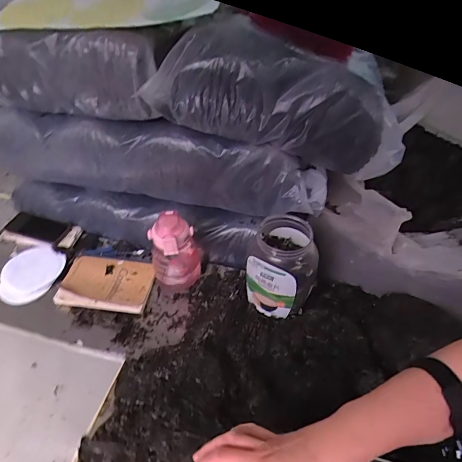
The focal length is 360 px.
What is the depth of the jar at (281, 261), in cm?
78.6
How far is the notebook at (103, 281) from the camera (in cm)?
88.6
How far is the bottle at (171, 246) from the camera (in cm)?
84.7
